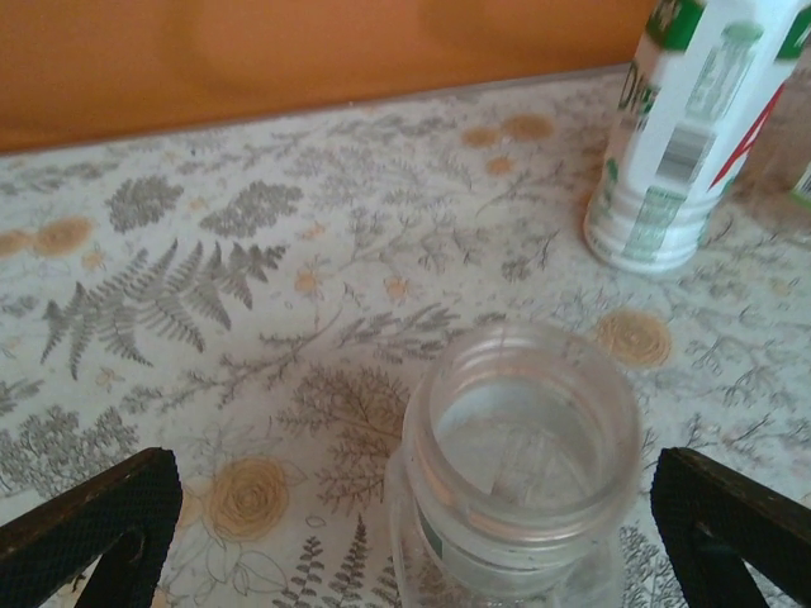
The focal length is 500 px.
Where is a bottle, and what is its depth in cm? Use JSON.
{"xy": [714, 62], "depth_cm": 19.4}
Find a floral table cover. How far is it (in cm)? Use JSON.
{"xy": [235, 297], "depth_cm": 30.6}
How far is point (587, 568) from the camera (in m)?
0.20
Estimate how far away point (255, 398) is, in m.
0.26
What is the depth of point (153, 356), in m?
0.28
